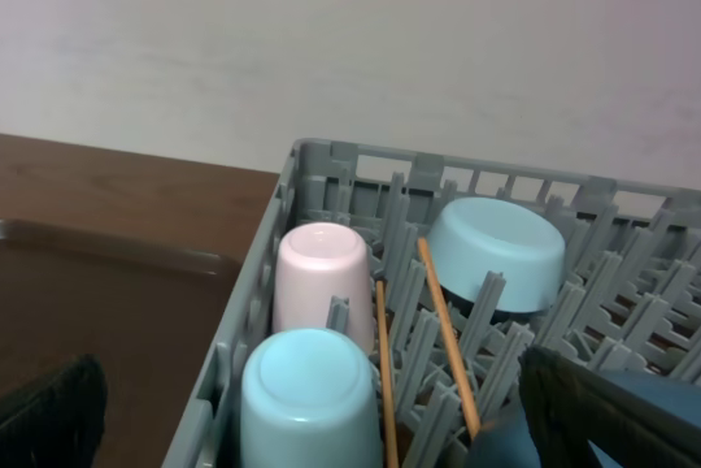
How far is the dark brown serving tray at pixel (24, 294) displaced sideways from the gripper fingers? Answer in centimetres.
Left 23.4cm
Guess how far the dark brown serving tray at pixel (24, 294) is from the lens. Answer in centimetres.
34.8cm
Check the distance from my fingertips to the grey rack at pixel (635, 316). Answer in centimetres.
31.4cm
